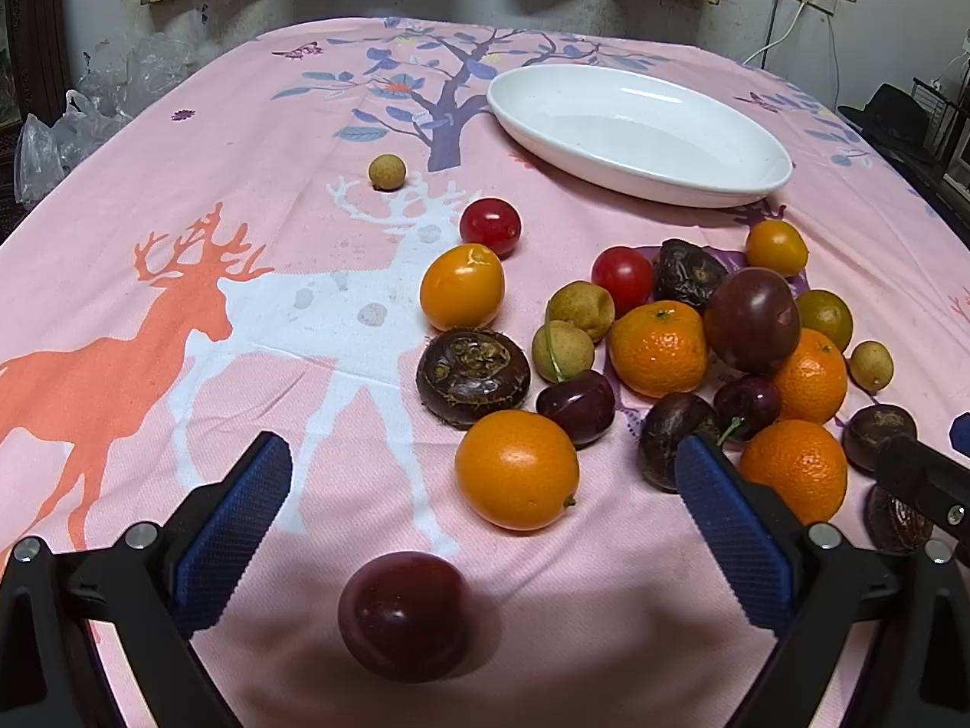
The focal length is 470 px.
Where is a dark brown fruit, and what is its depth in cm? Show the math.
Location: (470, 374)
Opposite edges: (420, 394), (522, 352)
Span in the image = sqrt((522 - 420)^2 + (394 - 352)^2) = 110 px
Physical span ≈ 4.1 cm
Distance from the camera = focal length * physical span / span in the image = 470 * 4.1 / 110 = 17.5 cm
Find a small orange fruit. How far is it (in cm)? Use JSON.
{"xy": [657, 345], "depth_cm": 17.0}
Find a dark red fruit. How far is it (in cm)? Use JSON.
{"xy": [405, 608], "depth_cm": 9.7}
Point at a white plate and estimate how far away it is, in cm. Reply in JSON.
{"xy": [635, 135], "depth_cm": 37.3}
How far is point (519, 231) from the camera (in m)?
0.238
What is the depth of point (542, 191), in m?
0.288
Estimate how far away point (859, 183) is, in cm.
36.8
